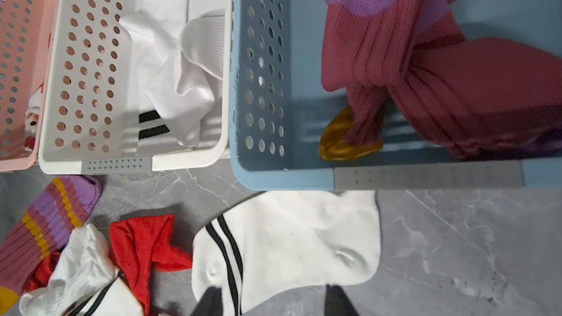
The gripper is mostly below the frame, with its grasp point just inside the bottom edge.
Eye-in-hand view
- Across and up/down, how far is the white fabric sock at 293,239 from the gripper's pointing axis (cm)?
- Move the gripper 2.3 centimeters to the right and 9.3 centimeters down.
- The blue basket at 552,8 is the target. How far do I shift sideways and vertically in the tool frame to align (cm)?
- To line the gripper up with the blue basket at 552,8 in its own frame, it should move 18.9 centimeters to the right and 7.1 centimeters up.
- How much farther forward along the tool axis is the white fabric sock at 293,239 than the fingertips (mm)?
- About 120 millimeters.
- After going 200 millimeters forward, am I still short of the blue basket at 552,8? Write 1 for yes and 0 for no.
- 0
